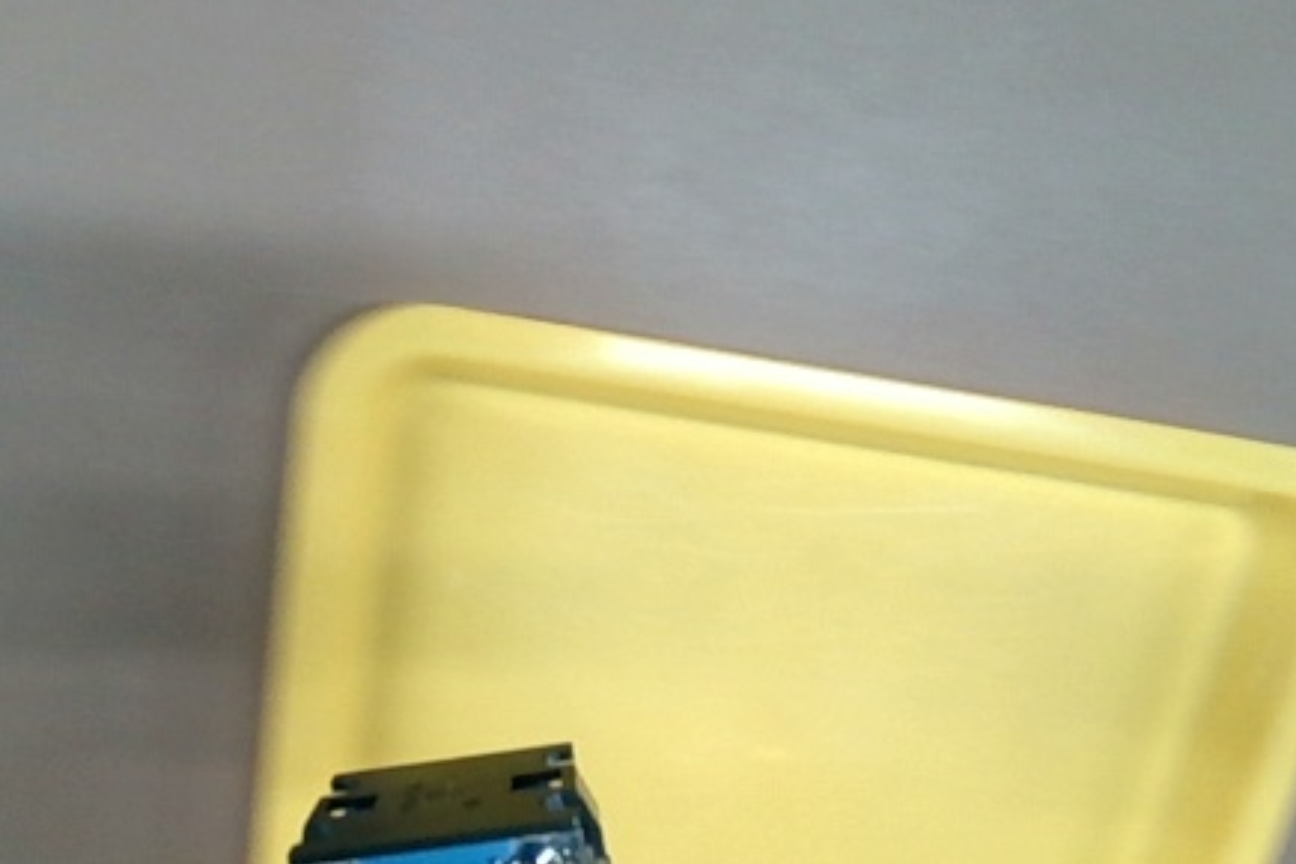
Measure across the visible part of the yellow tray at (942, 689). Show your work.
Real size ≈ 33.6 cm
Edge pixels: (273, 657), (1286, 827)
Size in the image = √((1286 - 273)² + (827 - 657)²) = 1027 px
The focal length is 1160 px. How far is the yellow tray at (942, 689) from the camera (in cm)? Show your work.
Distance from the camera = focal length × real size / size in the image = 1160 × 33.6 / 1027 = 38.0 cm
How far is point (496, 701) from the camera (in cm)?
38.9
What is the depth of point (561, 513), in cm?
37.1
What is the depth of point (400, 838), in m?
0.13
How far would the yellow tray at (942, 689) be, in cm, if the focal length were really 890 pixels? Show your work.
Distance from the camera = focal length × real size / size in the image = 890 × 33.6 / 1027 = 29.1 cm
